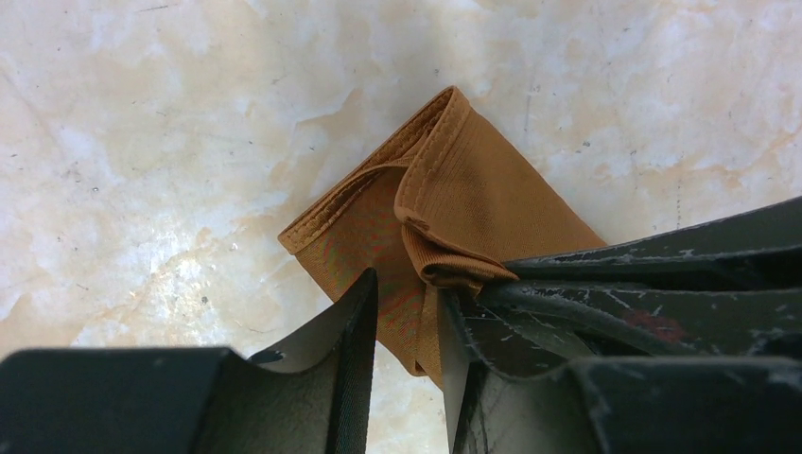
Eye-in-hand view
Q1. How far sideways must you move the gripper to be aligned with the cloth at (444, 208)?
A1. Right by 11 mm.

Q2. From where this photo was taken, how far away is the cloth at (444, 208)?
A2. 127 mm.

